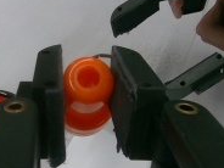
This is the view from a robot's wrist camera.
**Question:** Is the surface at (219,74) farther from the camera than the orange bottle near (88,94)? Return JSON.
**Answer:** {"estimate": true}

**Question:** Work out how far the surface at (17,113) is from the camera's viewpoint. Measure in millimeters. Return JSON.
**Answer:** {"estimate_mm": 72}

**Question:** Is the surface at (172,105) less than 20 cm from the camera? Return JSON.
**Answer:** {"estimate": true}

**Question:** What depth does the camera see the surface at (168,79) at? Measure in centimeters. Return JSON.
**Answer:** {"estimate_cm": 29}

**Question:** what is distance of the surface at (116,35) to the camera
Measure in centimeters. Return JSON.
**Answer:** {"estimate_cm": 21}

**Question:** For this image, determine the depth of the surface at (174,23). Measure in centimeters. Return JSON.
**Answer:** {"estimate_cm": 36}

